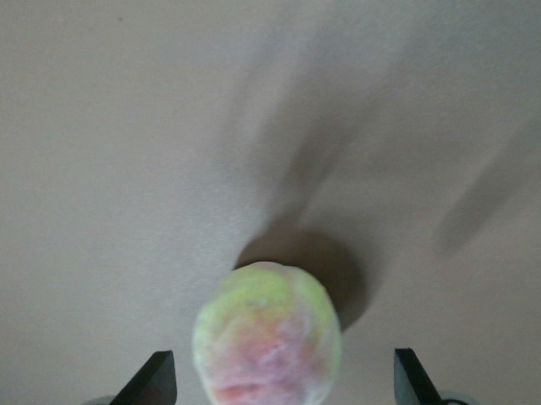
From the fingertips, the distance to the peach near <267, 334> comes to 1.6 centimetres.
